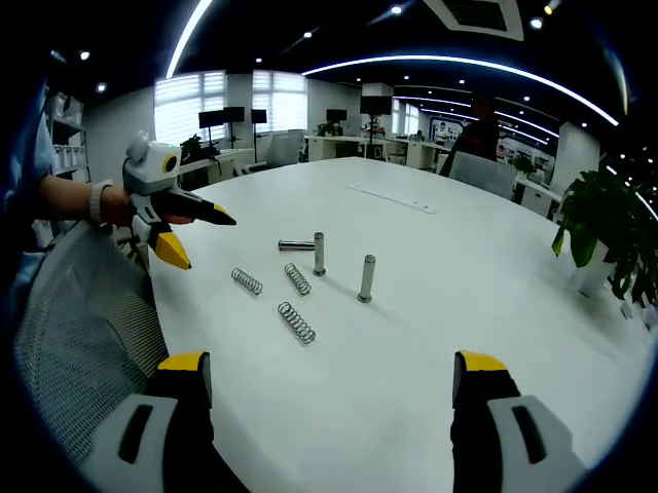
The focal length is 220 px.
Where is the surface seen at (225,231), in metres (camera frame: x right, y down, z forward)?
(-0.216, -0.045, 0.397)

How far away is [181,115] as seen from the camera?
2.742 meters

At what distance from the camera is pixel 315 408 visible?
0.473 feet

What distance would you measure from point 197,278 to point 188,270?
1.37 inches

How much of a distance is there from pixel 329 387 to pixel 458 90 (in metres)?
6.388

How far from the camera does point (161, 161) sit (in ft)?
0.621

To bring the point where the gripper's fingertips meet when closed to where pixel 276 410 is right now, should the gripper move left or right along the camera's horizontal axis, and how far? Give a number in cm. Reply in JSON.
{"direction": "left", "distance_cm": 5.1}

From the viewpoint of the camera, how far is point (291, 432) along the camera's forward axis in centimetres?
12.4

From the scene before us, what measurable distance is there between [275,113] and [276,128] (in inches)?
15.46

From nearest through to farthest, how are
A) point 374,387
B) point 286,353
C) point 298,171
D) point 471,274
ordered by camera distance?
point 374,387, point 286,353, point 471,274, point 298,171

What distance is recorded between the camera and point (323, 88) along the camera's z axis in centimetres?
457.7

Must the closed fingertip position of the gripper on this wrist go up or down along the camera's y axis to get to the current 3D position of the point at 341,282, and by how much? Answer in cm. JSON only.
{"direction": "up", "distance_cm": 2.4}

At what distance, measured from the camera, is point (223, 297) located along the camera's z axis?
0.812 ft

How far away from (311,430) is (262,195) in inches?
22.81

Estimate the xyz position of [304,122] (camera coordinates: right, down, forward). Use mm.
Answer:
(-719, -3335, 4749)

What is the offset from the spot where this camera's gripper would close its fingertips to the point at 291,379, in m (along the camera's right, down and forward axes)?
(-0.041, 0.049, 0.041)

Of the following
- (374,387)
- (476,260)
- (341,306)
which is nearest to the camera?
(374,387)

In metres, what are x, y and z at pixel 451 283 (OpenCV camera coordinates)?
(0.171, 0.043, 0.277)

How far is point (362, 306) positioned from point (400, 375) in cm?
9.5

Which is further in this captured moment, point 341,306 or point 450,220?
point 450,220

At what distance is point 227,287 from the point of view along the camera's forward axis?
0.866 ft

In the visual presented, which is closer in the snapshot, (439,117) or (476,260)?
(476,260)

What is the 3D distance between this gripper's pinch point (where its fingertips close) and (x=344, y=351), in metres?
0.076

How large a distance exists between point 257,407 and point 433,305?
8.80 inches

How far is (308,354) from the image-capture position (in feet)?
0.623

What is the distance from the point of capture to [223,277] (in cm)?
27.9

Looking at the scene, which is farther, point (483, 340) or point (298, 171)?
point (298, 171)
